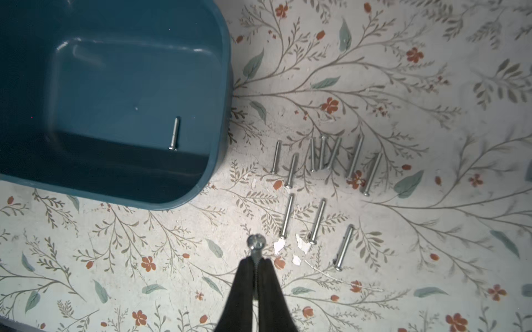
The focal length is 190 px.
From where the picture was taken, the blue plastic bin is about 21.5 centimetres away.
